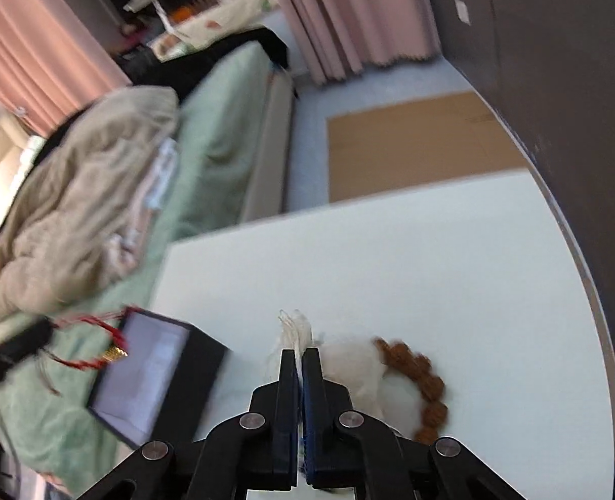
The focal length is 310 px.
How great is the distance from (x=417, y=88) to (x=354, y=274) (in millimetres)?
1322

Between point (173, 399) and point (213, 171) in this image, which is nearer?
point (173, 399)

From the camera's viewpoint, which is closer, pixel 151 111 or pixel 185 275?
pixel 185 275

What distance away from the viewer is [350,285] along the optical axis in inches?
10.36

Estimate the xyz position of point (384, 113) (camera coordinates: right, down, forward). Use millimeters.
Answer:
(323, -573, 1190)

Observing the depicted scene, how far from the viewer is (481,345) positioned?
0.191 meters

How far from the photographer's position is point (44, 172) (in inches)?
24.63

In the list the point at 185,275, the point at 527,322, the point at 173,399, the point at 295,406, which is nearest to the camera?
the point at 295,406

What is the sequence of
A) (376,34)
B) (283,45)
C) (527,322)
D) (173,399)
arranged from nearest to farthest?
(527,322)
(173,399)
(283,45)
(376,34)

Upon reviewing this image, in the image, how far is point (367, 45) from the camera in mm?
1315

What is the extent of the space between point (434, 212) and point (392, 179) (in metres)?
0.726

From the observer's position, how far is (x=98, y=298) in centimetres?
40.6

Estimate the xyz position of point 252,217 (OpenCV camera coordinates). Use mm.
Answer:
(-124, -75, 703)

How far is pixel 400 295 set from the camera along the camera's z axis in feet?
0.788

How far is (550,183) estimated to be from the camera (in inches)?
27.20

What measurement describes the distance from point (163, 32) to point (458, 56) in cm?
177.5

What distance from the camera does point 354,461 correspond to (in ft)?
0.209

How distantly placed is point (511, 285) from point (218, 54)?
1.214 m

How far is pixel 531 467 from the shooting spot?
0.124 metres

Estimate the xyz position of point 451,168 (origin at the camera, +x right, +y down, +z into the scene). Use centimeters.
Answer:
(45.2, -26.5, 89.2)

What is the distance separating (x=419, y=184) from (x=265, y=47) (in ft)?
2.733

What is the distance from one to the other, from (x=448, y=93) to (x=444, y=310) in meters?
1.278

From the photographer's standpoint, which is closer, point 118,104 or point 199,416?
point 199,416
